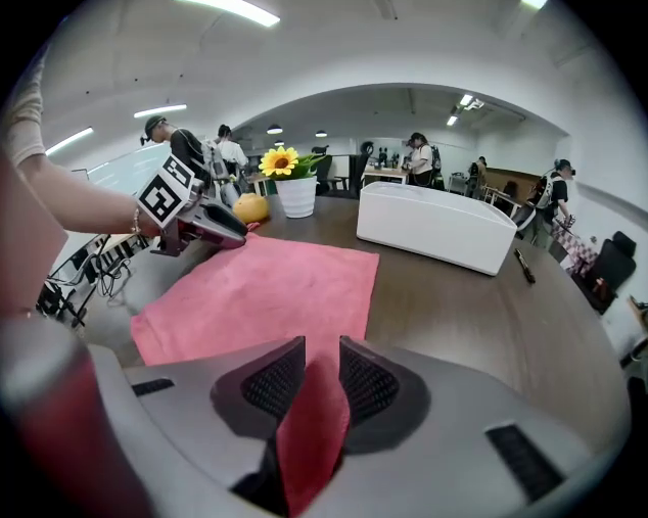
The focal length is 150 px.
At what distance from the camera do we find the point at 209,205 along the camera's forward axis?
24.0 cm

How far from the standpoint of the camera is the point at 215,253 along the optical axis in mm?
263

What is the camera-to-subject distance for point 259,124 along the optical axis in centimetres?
355.3

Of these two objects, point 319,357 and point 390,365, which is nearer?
point 390,365

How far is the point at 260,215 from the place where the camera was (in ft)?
1.26

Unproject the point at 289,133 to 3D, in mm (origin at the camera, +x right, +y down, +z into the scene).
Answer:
(-1010, -3734, 3815)

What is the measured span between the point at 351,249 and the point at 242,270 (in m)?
0.17

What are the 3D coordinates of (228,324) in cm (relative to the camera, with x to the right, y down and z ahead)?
(-10.0, 6.8, 13.9)

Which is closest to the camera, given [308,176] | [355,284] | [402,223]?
[355,284]

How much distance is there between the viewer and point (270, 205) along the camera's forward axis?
1.744 feet

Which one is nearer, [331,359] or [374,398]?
[374,398]

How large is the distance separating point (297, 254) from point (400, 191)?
21.0cm

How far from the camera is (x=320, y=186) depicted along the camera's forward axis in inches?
95.84

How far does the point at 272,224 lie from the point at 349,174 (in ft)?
8.04

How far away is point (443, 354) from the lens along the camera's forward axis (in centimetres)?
10.2

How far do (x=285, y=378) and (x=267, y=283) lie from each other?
0.423ft

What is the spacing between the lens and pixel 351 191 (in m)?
2.00

